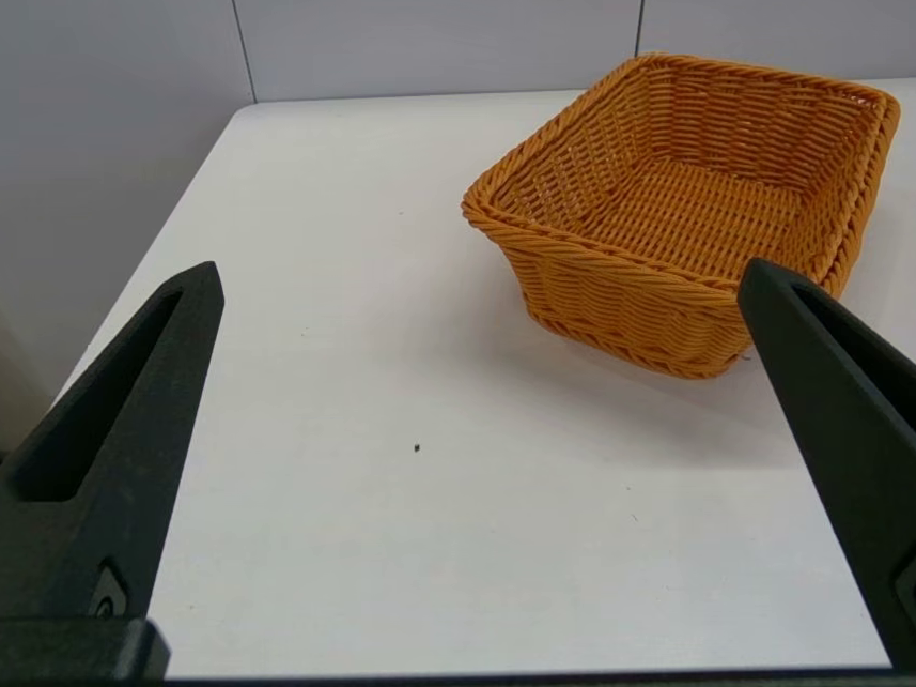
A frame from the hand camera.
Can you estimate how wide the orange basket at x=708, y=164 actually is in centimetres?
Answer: about 20.2 centimetres
